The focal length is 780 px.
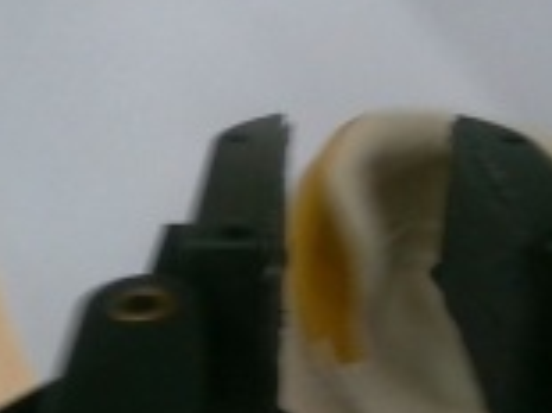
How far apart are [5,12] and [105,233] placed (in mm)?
81

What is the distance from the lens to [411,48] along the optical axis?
208 mm

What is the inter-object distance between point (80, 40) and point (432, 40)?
9.8 cm

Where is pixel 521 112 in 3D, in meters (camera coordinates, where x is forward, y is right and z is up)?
(0.197, 0.063, 0.024)

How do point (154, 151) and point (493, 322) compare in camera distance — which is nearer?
point (493, 322)

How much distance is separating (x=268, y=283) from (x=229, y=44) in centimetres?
14.5

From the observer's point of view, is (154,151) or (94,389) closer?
(94,389)

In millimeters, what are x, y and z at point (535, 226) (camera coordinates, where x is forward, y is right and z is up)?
(79, 27, -2)

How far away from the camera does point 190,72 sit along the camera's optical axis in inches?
8.17

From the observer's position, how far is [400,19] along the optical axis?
21.3 centimetres

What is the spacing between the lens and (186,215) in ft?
0.61

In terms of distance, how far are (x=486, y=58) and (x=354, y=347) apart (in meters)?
0.11

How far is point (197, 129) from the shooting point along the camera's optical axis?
19.9cm

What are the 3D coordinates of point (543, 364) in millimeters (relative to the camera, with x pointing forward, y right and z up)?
(78, 27, -16)

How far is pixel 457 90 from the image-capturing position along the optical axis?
201 millimetres

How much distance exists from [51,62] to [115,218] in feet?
0.18

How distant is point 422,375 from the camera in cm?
12.7

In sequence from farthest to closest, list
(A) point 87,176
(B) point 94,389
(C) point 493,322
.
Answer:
(A) point 87,176 > (C) point 493,322 > (B) point 94,389

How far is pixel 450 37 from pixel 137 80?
0.09 metres

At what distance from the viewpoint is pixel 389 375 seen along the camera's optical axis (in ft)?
0.41

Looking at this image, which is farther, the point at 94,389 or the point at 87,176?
the point at 87,176

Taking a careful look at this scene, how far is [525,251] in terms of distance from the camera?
7.7 cm

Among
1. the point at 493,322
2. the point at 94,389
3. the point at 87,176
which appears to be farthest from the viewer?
the point at 87,176
